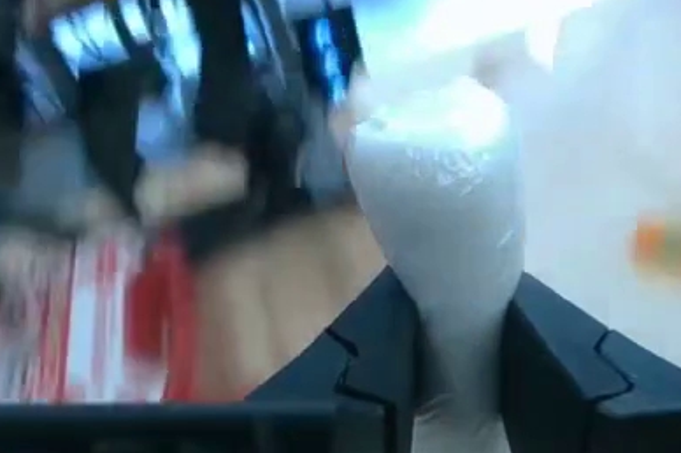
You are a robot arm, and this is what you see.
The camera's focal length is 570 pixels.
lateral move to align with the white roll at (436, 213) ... Left: 7 mm
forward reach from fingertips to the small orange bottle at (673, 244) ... 352 mm
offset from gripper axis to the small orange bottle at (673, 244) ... Right: 218 mm, down: 157 mm
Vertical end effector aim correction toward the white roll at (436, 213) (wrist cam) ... Up
